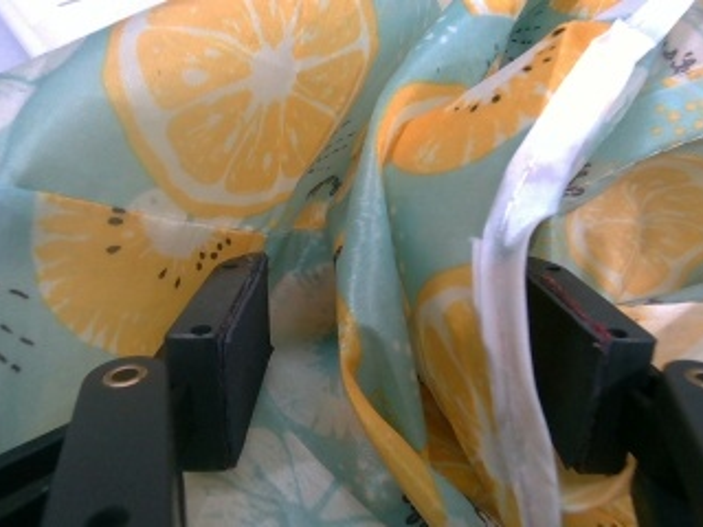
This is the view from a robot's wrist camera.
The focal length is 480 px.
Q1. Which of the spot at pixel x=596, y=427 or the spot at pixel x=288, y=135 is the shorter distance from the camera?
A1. The spot at pixel x=596, y=427

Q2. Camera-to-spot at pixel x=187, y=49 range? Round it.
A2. Approx. 7 cm

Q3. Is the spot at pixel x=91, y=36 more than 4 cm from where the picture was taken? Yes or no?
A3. Yes

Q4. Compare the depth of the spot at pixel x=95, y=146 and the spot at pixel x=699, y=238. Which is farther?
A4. The spot at pixel x=699, y=238

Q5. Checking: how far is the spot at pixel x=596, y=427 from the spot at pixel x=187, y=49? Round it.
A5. Approx. 8 cm

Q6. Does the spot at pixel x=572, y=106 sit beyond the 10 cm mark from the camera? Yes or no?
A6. No

